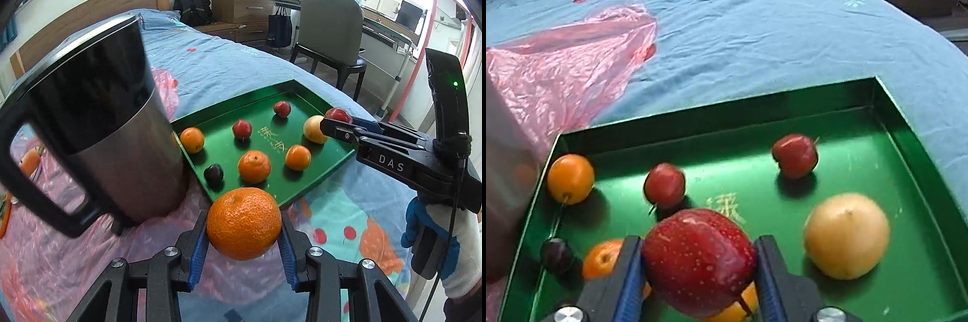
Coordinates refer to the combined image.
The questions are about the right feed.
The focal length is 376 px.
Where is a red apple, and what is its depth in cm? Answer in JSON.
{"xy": [699, 261], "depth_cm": 10.2}
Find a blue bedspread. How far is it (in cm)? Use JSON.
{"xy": [770, 7], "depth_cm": 54.4}
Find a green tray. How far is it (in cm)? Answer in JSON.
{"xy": [923, 186], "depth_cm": 23.5}
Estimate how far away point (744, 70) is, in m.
0.406
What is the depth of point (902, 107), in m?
0.304
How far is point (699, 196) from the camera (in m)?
0.285
